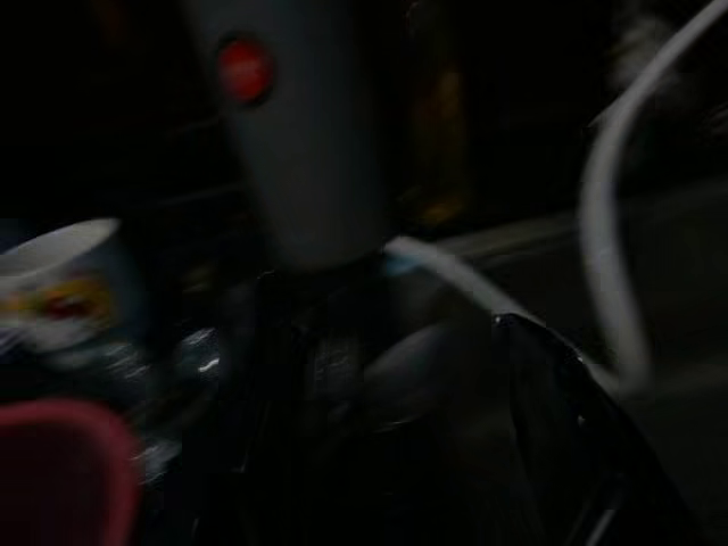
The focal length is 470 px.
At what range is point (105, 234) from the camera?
12.83 inches

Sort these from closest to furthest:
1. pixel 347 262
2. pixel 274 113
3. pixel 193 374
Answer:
pixel 193 374
pixel 274 113
pixel 347 262

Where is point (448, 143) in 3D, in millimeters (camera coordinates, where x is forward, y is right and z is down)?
(398, 72, -109)

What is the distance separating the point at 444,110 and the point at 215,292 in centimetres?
24.3

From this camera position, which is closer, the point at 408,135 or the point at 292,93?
the point at 292,93

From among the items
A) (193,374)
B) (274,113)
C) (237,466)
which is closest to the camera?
(237,466)

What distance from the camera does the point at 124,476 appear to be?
0.678 feet

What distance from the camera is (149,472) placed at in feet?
0.695

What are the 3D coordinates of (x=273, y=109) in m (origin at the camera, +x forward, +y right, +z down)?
(0.317, -0.063, -0.110)

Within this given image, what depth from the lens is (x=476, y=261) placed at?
1.346 ft

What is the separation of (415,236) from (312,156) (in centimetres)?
13.2

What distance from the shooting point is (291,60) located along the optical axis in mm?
301

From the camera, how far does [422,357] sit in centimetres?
26.7

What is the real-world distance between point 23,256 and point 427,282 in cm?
30.4

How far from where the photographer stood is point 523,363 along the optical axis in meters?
0.091

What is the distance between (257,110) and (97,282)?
161 mm

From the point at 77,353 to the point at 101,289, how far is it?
47 millimetres

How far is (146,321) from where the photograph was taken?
13.93 inches

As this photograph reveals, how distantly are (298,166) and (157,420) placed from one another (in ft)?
0.636

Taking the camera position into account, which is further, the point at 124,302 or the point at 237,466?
the point at 124,302

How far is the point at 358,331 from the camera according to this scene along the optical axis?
12.58 inches

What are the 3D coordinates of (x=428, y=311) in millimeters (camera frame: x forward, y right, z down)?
(377, 51, 33)

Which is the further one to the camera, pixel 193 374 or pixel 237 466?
pixel 193 374
